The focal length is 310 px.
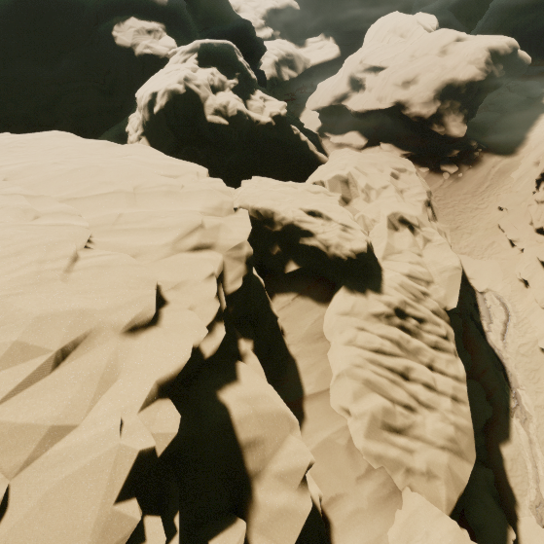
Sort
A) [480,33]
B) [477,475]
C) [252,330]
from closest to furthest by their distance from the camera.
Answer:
[252,330]
[477,475]
[480,33]

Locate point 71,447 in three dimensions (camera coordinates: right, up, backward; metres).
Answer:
(-2.80, -2.44, -4.41)

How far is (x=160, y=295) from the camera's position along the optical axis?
7.12 m

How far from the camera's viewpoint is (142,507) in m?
4.39

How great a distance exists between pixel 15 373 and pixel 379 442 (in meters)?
9.07

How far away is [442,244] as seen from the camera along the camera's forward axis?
14.6 metres

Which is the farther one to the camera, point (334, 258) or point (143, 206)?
point (334, 258)

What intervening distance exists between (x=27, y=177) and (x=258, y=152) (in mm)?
12584

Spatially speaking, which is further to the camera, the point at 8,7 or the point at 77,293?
the point at 8,7

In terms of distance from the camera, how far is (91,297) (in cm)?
594

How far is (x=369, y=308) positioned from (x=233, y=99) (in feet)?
41.2

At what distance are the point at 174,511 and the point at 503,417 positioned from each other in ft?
44.8

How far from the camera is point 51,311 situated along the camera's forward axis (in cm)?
538

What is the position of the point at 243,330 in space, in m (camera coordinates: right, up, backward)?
(-0.80, -1.62, -8.78)

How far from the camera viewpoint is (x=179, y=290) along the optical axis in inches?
292

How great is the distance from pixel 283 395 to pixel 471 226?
17.6 meters

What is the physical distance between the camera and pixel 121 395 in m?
5.09

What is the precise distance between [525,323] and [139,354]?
17.3m

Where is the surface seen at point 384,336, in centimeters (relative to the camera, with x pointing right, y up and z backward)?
(397, -224, -1113)

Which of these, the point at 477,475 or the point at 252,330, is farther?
the point at 477,475

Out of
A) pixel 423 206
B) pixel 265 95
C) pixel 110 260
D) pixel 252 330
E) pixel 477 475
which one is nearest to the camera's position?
pixel 110 260

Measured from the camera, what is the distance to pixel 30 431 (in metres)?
4.36

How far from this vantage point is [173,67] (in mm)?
16161
